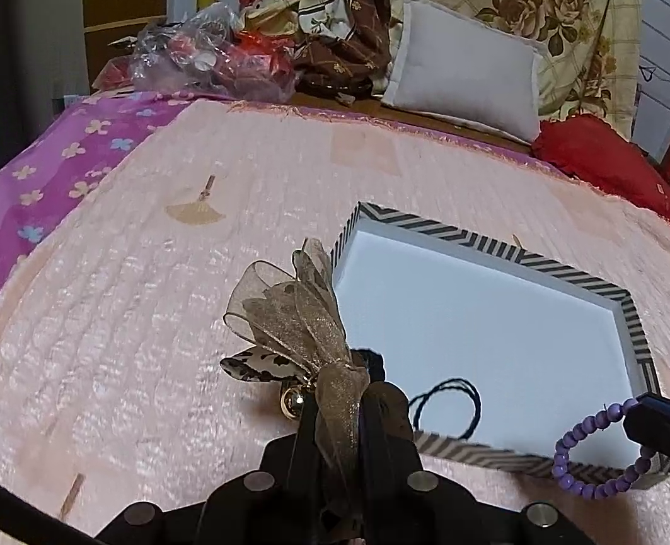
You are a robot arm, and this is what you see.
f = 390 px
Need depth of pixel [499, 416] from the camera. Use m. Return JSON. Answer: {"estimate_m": 0.268}
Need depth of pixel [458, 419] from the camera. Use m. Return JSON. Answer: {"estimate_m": 0.262}
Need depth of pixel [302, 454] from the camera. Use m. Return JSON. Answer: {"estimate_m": 0.087}
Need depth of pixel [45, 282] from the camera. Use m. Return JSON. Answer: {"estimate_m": 0.306}
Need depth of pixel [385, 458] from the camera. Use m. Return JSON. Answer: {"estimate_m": 0.083}
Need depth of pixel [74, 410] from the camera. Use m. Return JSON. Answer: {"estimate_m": 0.227}
